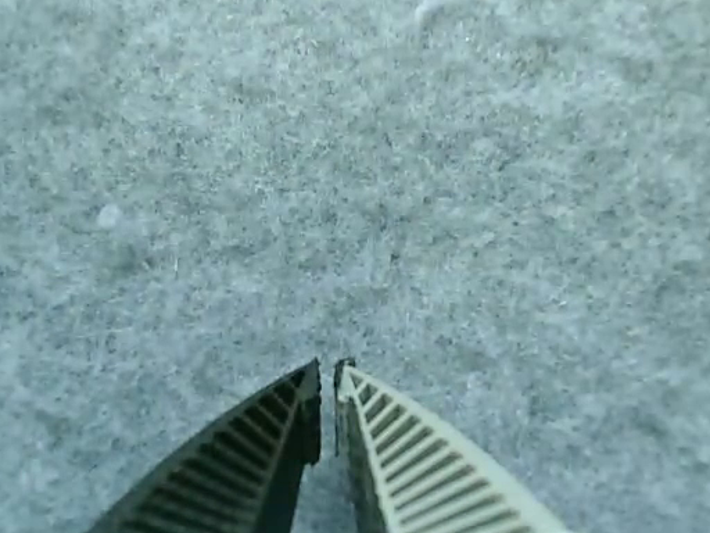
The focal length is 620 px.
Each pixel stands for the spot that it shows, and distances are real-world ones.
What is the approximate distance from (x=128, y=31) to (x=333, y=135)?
5.4 centimetres

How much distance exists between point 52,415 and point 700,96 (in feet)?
0.512

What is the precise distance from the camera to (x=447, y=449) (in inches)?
3.90

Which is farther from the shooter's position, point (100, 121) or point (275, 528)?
point (100, 121)

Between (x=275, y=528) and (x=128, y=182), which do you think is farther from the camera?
(x=128, y=182)

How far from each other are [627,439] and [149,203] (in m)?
0.114

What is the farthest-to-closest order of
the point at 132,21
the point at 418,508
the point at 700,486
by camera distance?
the point at 132,21 → the point at 700,486 → the point at 418,508

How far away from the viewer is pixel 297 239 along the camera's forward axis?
5.43 inches

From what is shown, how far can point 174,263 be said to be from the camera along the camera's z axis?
14.0cm

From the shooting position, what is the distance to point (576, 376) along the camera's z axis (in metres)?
0.130

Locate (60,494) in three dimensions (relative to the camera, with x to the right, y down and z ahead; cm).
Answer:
(-6.4, 5.0, 13.6)

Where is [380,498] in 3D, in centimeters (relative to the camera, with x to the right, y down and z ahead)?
(0.4, 3.4, 9.0)

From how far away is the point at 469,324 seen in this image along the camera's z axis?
13.3cm

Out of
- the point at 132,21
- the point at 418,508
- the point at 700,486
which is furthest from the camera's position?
the point at 132,21

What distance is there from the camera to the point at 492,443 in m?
0.130

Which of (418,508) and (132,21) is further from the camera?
(132,21)

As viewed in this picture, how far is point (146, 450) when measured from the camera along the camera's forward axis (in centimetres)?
13.6

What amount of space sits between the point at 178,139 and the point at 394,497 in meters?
0.093

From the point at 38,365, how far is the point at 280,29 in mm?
93

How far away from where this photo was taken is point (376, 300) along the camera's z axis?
0.443ft

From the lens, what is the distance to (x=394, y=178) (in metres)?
0.137

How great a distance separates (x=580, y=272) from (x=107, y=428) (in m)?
0.107

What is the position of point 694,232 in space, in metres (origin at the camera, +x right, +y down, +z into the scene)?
(0.070, -0.007, 0.131)
